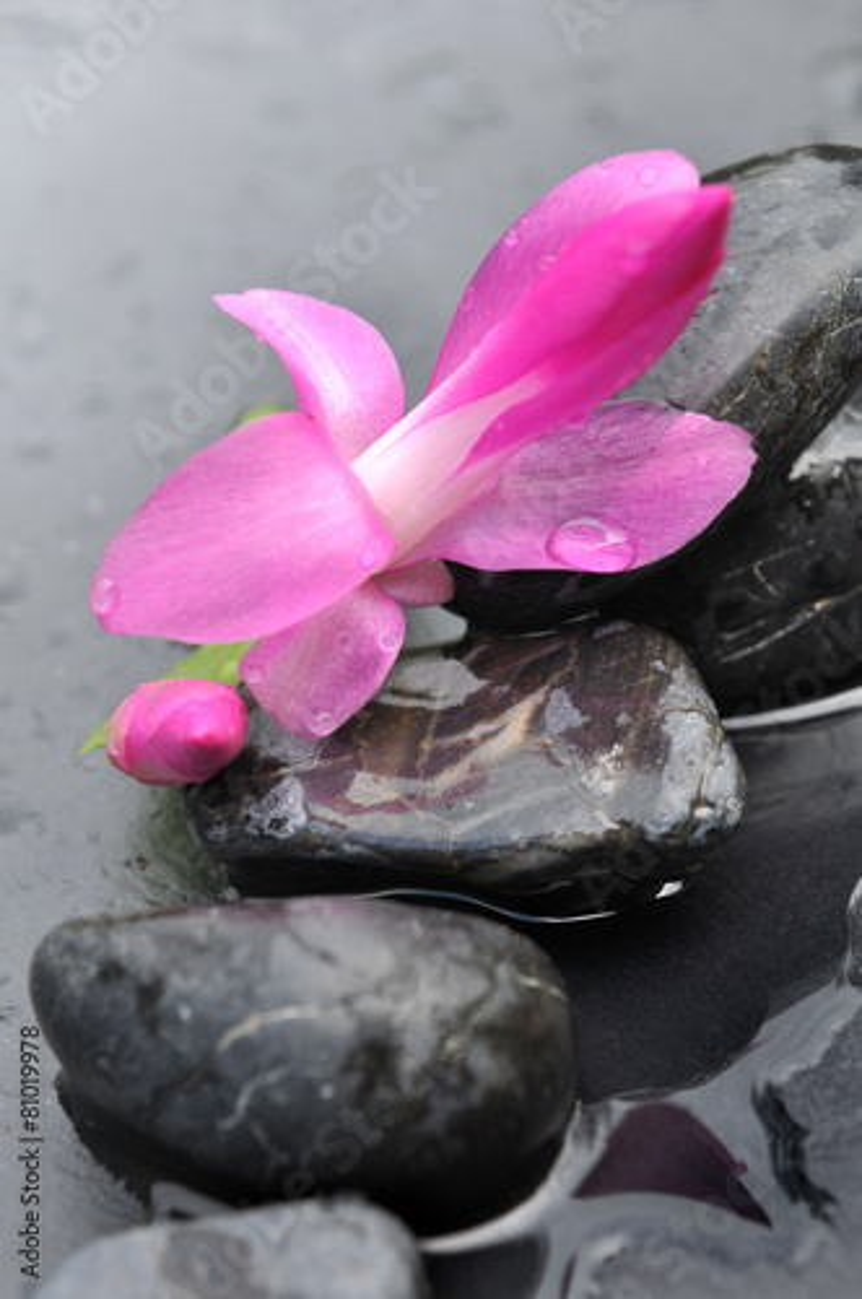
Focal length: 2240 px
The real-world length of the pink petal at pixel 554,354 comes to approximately 40 mm.
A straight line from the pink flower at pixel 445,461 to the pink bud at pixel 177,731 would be 35 mm long.
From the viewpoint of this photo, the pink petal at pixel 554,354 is 193 mm away.
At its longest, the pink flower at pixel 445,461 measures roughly 64 mm.
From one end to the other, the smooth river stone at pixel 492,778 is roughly 51 mm.
